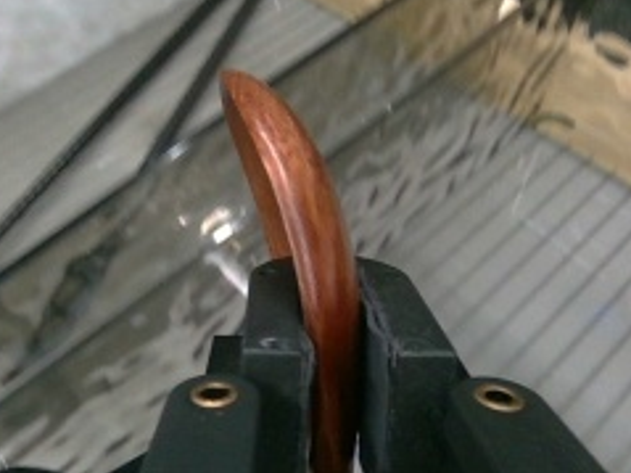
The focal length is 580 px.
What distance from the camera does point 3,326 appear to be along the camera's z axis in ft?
0.441

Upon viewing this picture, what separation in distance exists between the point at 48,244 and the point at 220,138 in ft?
0.171

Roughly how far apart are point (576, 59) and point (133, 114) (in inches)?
7.26

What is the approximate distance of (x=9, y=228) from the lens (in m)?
0.226

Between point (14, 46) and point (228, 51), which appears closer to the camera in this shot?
point (14, 46)

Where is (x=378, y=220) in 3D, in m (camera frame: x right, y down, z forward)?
(0.021, -0.005, 0.197)

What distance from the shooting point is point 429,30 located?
0.205 meters

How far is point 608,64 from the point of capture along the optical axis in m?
0.223

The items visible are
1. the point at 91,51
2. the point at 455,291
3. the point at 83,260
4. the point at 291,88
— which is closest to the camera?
the point at 83,260

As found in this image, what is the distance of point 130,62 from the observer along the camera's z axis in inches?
10.99

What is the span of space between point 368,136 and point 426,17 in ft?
0.227

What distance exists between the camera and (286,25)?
0.294 meters

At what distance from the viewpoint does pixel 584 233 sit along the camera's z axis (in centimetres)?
22.0

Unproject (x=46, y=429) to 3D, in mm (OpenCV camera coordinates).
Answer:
(-62, 44, 125)

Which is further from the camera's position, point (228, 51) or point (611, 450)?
point (228, 51)

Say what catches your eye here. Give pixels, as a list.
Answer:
- reddish-brown wooden utensil (302, 196)

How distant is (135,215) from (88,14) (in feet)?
0.565

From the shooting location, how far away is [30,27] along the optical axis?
254 mm
